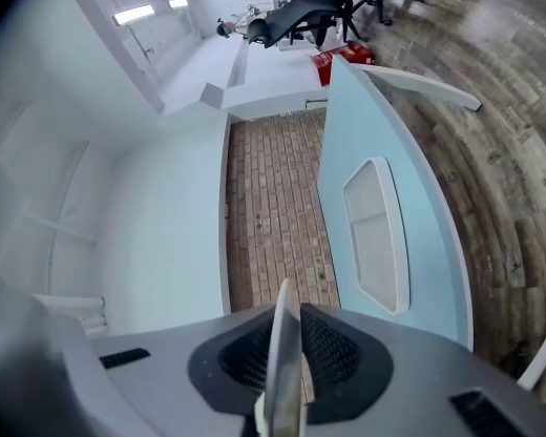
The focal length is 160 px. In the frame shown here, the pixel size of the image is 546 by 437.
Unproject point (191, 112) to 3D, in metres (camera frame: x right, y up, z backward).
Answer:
(-0.816, 1.039, -1.365)

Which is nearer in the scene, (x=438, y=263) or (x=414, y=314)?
(x=438, y=263)

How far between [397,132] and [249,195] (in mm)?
1080

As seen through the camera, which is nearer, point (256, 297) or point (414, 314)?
point (414, 314)

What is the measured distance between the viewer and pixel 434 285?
0.161m

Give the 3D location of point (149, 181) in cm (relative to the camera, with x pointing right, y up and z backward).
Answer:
(-119.6, 37.3, -135.7)

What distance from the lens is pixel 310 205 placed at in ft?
3.605

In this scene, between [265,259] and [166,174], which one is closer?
[265,259]

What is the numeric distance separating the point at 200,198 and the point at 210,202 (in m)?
0.109

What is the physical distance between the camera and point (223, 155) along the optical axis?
1.259 m

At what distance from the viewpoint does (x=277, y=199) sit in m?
1.167

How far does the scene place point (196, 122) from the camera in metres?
1.468

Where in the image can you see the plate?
[278,406]

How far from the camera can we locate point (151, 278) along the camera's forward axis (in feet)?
3.321

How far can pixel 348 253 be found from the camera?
23.98 inches

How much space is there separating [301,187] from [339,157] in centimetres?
61.2

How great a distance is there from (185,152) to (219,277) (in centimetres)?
117.4

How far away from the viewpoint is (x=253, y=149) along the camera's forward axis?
1.384m
